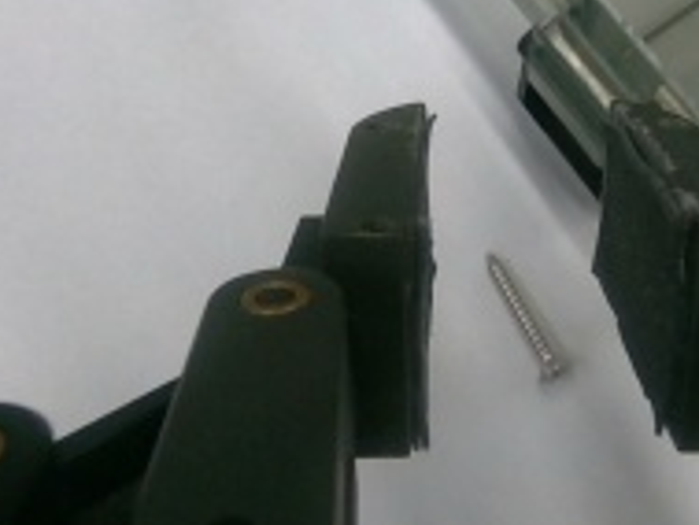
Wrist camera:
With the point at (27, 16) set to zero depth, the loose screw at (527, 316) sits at -3.5 centimetres.
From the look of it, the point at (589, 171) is 13.3 centimetres from the camera.
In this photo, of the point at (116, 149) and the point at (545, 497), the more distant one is the point at (116, 149).
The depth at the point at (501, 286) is 14.2 centimetres.
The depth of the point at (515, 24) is 14.9 centimetres.
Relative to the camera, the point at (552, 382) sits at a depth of 13.9 centimetres.
